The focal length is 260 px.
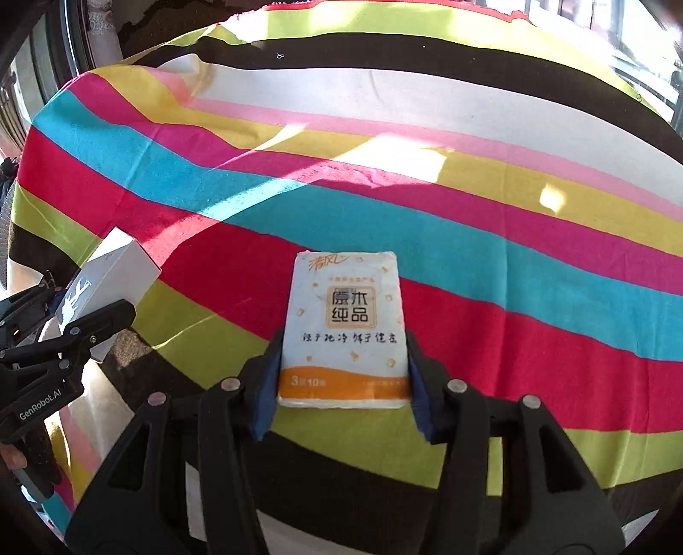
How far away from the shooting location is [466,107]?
227mm

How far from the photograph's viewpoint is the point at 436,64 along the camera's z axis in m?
0.213

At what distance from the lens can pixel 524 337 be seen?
126 mm

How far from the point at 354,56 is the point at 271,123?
13.1 centimetres

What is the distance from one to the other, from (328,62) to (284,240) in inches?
9.67

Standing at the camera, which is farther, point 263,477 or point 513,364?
point 513,364

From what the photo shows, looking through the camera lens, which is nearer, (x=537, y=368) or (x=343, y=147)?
(x=537, y=368)

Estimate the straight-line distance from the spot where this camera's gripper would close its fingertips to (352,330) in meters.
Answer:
0.030

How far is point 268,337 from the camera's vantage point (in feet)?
0.439

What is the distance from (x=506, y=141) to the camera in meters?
0.222

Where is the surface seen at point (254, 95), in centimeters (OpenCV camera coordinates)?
(-12.2, -22.8, 27.4)

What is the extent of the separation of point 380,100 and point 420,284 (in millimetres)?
222

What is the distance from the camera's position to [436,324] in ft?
0.444

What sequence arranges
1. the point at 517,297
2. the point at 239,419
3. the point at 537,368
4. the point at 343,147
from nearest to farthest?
the point at 239,419, the point at 537,368, the point at 517,297, the point at 343,147

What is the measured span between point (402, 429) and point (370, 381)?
40 mm

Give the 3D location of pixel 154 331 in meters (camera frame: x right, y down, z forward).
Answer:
(-0.125, 0.041, 0.133)

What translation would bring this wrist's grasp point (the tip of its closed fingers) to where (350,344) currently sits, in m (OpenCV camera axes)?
(0.000, -0.007, -0.031)

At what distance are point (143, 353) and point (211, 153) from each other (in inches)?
8.99

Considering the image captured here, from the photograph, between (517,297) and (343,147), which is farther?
(343,147)

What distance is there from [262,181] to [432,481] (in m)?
0.246

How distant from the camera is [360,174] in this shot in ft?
0.702

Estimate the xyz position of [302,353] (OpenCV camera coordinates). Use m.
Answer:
(-0.017, 0.033, 0.097)

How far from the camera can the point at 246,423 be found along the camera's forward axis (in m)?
0.060

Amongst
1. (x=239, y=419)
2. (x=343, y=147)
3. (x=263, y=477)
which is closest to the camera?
(x=239, y=419)

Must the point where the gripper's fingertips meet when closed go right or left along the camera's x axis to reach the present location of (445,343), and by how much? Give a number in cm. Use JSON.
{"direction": "right", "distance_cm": 5.2}

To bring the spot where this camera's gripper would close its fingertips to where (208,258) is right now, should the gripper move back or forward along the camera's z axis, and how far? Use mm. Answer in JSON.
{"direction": "forward", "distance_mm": 37}

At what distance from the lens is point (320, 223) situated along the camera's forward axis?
0.595 ft
